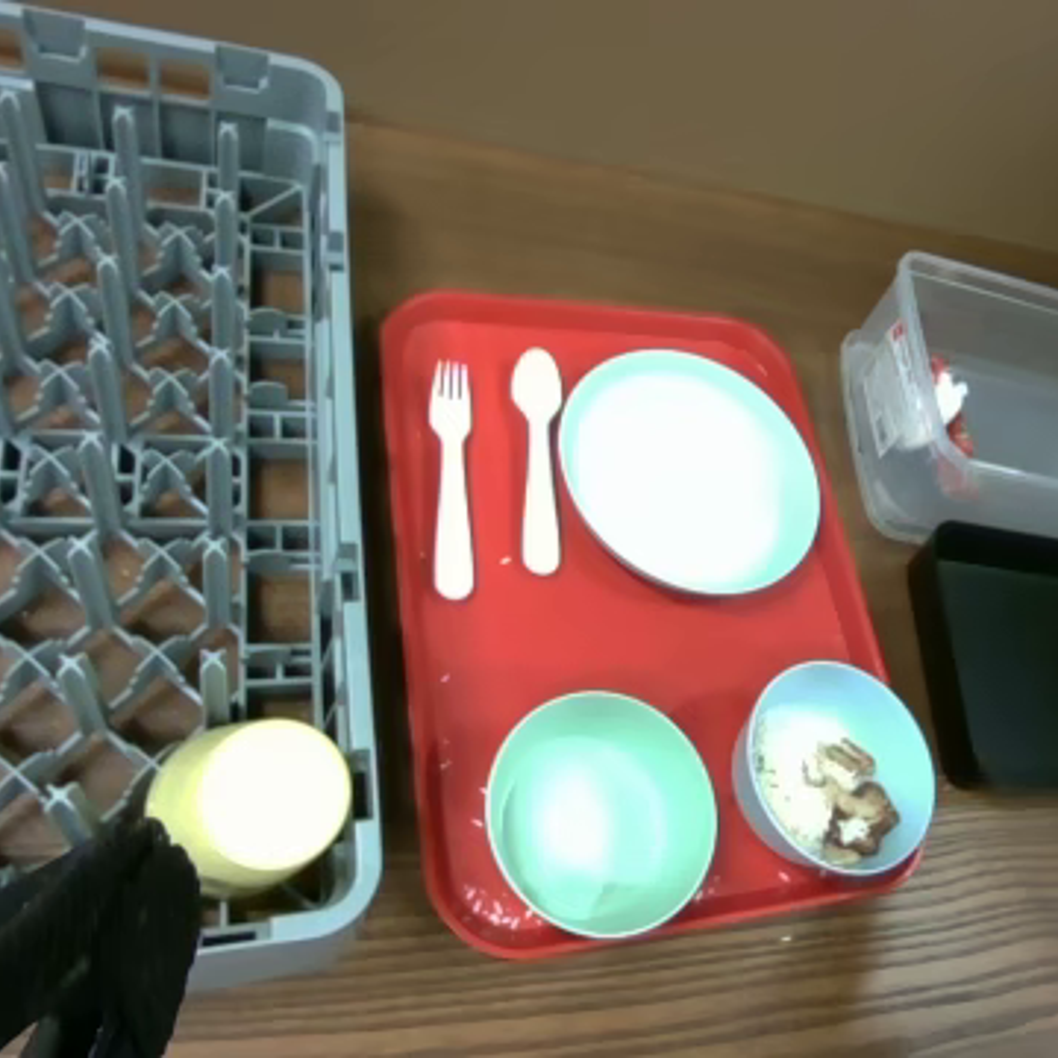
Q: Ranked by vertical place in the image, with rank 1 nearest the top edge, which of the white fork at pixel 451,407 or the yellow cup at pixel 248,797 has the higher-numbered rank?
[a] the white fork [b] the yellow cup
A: b
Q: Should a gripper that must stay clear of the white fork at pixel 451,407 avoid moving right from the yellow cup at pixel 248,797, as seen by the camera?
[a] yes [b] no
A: a
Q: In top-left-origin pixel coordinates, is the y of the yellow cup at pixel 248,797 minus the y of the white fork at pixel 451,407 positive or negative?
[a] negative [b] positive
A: b
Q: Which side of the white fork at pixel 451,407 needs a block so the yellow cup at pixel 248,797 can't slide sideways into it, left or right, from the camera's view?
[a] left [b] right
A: a
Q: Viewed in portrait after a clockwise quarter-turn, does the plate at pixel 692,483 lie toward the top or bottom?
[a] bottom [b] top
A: a
